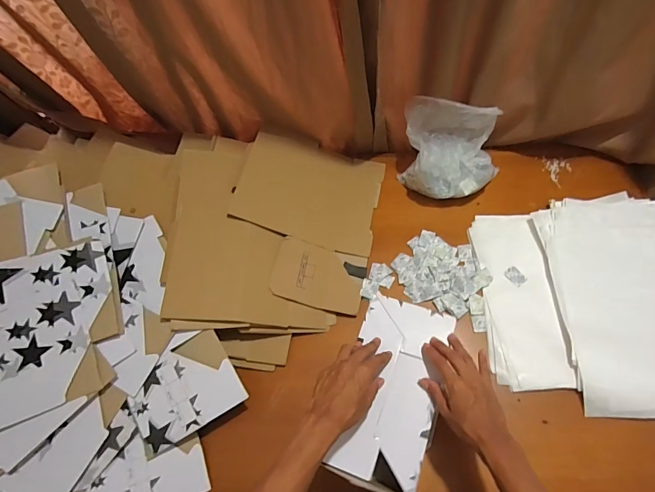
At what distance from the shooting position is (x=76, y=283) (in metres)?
0.703

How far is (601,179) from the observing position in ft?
2.732

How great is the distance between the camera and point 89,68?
89.4 centimetres

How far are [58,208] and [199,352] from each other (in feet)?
1.411

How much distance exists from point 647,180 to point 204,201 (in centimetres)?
96.9

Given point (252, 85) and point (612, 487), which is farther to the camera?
point (252, 85)

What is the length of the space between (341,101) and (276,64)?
154mm

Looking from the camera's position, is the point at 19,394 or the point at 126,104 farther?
the point at 126,104

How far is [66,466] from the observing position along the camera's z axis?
0.630m

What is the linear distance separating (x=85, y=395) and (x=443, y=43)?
0.886 m

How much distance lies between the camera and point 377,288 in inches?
30.54

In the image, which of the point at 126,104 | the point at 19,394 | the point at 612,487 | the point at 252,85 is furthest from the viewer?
the point at 126,104

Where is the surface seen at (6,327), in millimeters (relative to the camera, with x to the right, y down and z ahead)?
(-556, 144, 676)

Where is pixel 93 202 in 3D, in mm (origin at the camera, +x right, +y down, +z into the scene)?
(-483, -87, 814)

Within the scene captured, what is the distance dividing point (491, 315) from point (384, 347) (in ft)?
0.843

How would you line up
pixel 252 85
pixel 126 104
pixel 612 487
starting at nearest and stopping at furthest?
pixel 612 487 < pixel 252 85 < pixel 126 104

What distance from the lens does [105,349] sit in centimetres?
67.6

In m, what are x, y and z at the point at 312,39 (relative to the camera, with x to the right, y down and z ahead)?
(-0.023, -0.363, 0.691)

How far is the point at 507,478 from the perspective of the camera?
1.373ft

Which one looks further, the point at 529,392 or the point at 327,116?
the point at 327,116

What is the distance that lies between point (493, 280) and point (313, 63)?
0.556 meters

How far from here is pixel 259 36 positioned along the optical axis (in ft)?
2.294

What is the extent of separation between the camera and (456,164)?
0.818m
